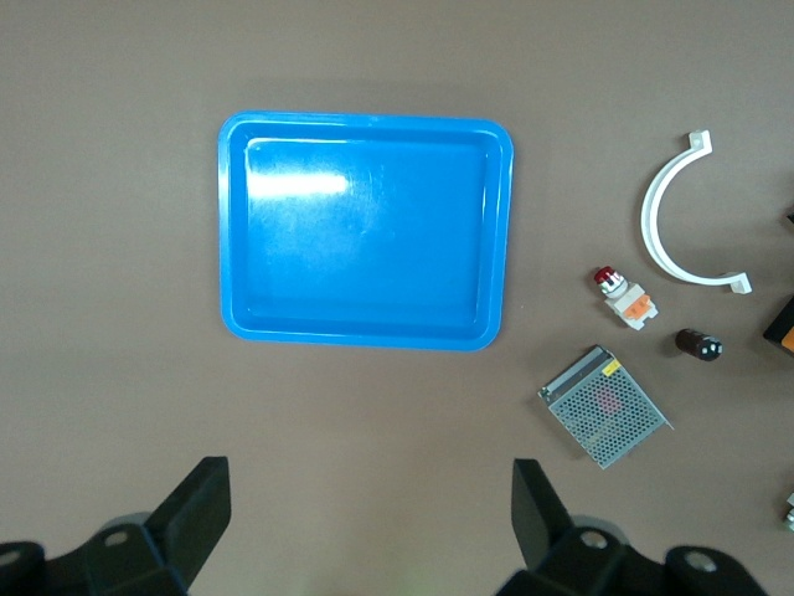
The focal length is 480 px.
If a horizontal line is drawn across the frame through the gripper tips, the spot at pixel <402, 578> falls below it.
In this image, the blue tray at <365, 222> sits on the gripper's left.
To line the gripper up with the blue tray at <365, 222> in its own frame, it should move 3.3 centimeters to the left and 12.2 centimeters up.
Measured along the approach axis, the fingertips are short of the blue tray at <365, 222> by 42.9 centimeters.
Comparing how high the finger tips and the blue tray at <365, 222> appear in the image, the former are lower.
